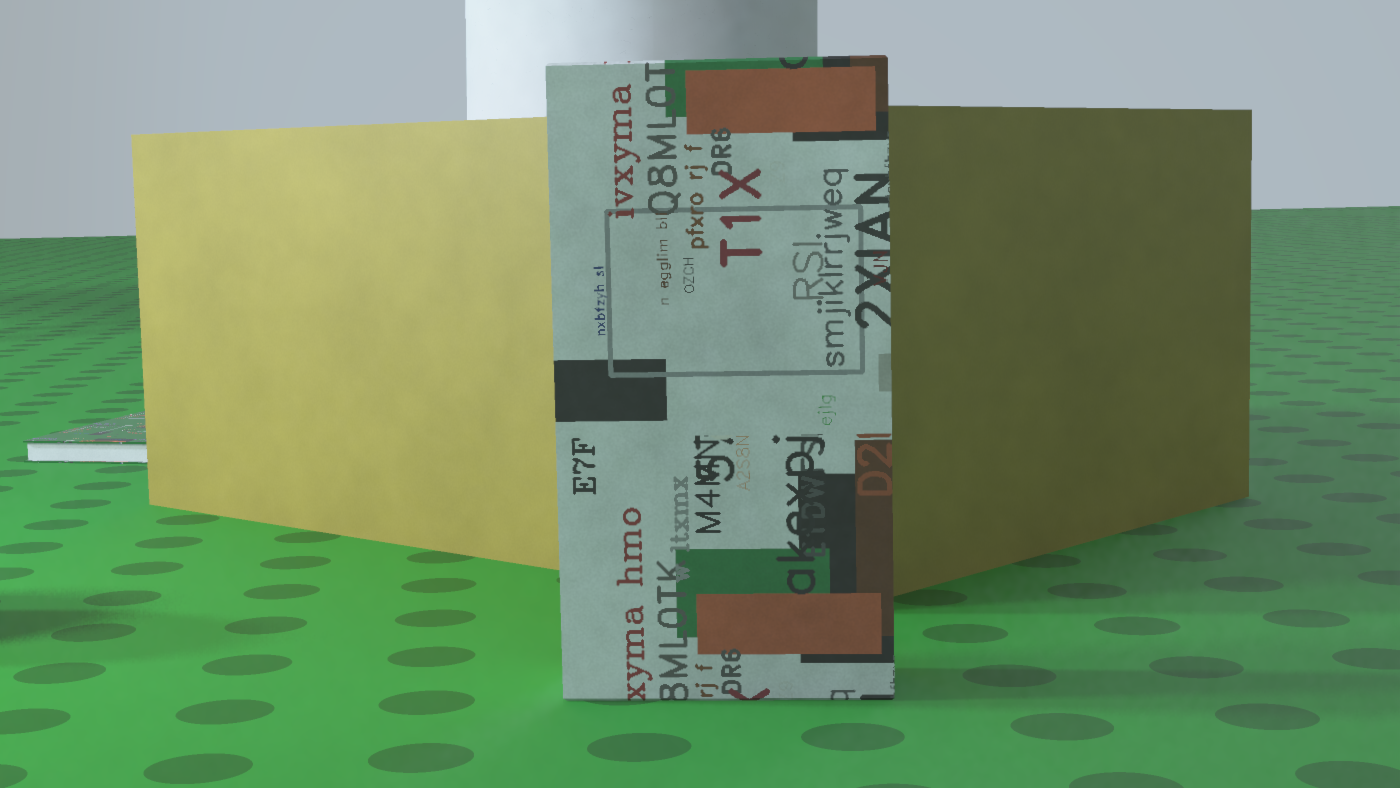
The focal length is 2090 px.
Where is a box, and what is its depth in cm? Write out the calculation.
Position in the image: (723, 377)
Opposite edges: (716, 59), (728, 699)
Span in the image = √((728 - 716)² + (699 - 59)²) = 640 px
Actual span ≈ 17.9 cm
Depth = focal length · actual span / span in the image = 2090 · 17.9 / 640 = 58.5 cm
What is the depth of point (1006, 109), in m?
0.766
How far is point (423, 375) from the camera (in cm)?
83.2
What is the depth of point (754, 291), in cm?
58.0
